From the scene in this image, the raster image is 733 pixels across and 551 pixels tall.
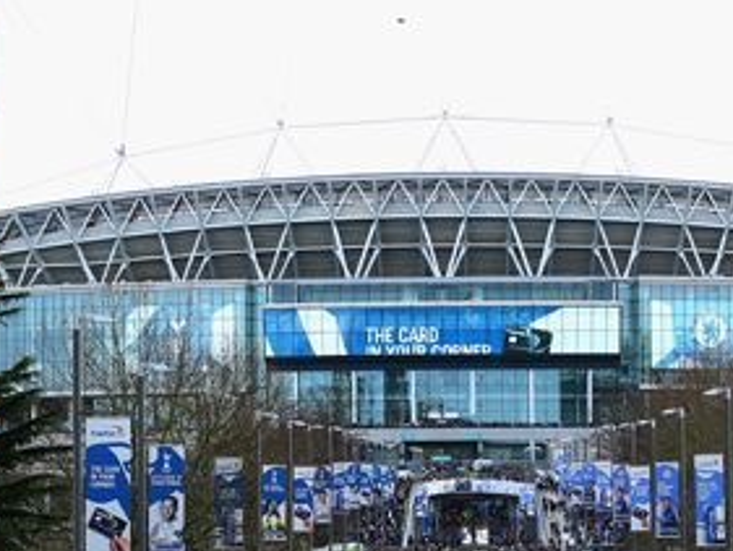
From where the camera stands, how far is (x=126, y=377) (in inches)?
3133

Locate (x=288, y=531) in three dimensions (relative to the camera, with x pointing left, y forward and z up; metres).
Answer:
(2.31, 78.57, -7.54)

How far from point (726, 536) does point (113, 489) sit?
24.7 m

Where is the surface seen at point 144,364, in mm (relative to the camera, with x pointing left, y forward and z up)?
(6123, 73503, -2449)

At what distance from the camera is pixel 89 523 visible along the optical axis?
1674 inches

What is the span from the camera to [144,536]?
164 feet

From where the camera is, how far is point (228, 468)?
62755 millimetres

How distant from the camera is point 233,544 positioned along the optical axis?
2481 inches

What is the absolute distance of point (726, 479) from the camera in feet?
204

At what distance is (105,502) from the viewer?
42365 millimetres

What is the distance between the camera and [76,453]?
140 feet

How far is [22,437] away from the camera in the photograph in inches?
2116

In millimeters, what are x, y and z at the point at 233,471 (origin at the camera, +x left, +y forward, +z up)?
(3147, 63006, -4628)
